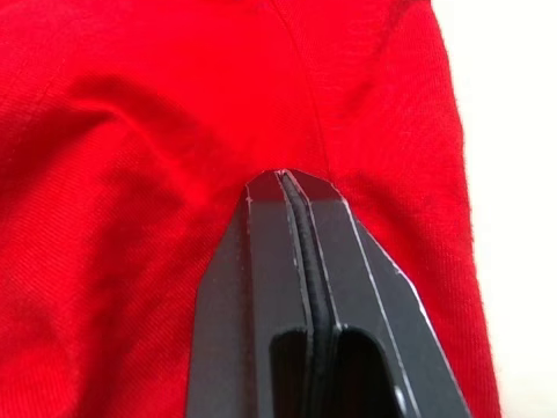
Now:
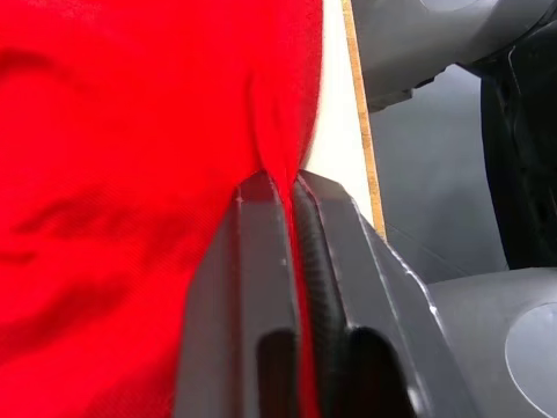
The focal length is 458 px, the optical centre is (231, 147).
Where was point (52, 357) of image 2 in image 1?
out of view
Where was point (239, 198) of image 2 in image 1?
on the gripper
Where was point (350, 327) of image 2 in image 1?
on the gripper
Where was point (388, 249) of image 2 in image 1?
on the gripper
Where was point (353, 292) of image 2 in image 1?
on the gripper
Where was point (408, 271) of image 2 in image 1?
on the gripper
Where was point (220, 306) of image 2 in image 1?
on the gripper
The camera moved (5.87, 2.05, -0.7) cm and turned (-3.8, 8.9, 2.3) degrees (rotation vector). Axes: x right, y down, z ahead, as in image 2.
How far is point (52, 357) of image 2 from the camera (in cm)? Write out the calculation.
Match in image 1: out of view, so can't triangulate
Depth by eye: about 8.5 cm
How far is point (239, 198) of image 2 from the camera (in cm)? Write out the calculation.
Match in image 1: it moves with the camera, so can't triangulate
Depth by eye: about 7.8 cm
